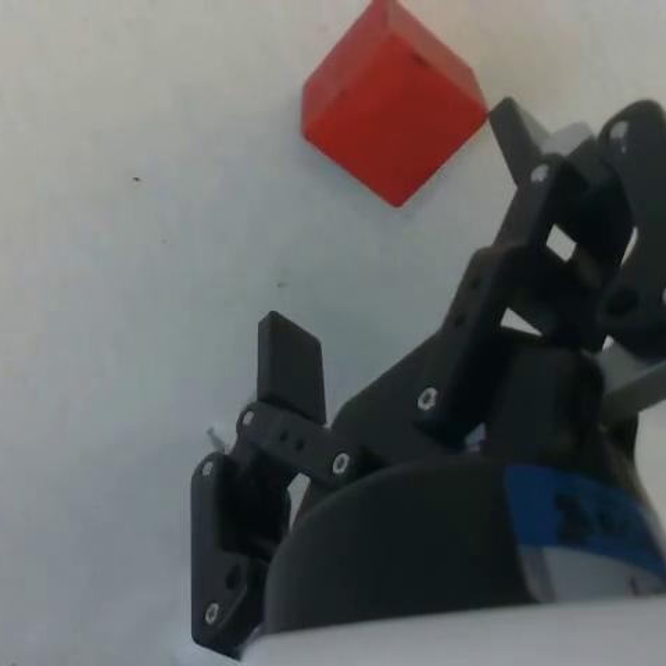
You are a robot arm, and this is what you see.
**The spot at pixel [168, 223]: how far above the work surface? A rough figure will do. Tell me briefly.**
The spot at pixel [168, 223] is 0 in above the work surface.

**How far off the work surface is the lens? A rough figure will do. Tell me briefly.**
The camera is 13 in above the work surface.

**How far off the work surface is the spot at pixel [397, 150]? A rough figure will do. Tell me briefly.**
The spot at pixel [397, 150] is 2 in above the work surface.

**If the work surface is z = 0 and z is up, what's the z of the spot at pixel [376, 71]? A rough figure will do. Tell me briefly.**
The spot at pixel [376, 71] is 2 in above the work surface.

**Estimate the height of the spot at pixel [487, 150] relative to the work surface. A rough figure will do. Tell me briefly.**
The spot at pixel [487, 150] is 0 in above the work surface.

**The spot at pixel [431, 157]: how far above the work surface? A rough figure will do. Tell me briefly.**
The spot at pixel [431, 157] is 2 in above the work surface.

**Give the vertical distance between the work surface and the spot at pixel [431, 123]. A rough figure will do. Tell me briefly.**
The spot at pixel [431, 123] is 2 in above the work surface.

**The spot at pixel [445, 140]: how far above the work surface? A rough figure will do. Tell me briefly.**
The spot at pixel [445, 140] is 2 in above the work surface.

